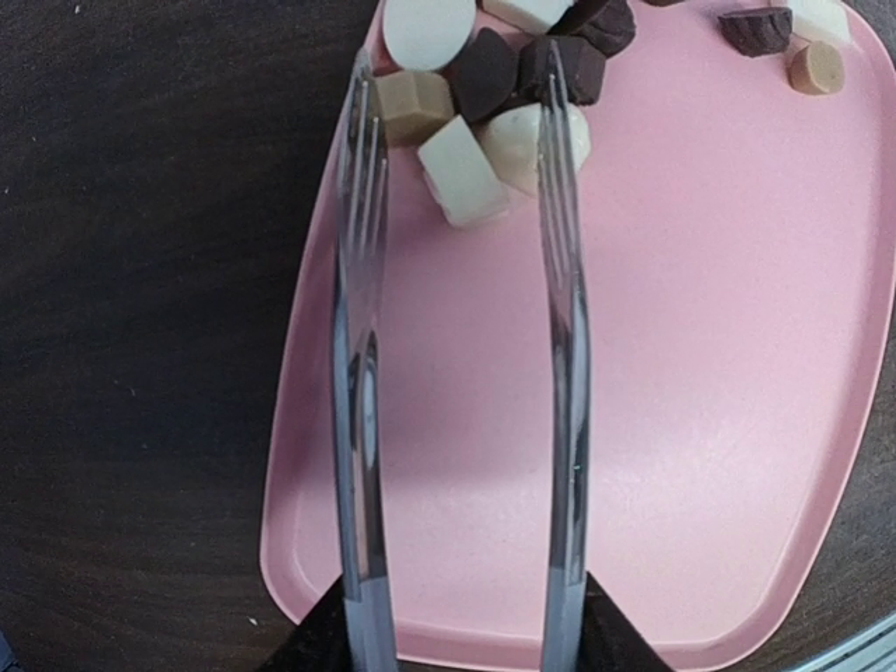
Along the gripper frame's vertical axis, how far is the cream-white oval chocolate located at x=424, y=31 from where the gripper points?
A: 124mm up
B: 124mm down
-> A
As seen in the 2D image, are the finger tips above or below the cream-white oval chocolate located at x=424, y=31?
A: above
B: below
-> B
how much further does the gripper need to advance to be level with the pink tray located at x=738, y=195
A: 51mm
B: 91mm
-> B
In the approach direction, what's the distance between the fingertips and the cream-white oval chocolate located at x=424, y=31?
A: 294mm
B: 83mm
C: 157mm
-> B
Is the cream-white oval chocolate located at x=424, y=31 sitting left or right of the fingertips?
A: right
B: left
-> B
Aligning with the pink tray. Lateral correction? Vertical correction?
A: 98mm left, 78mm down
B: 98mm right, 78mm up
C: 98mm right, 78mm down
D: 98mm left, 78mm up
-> B
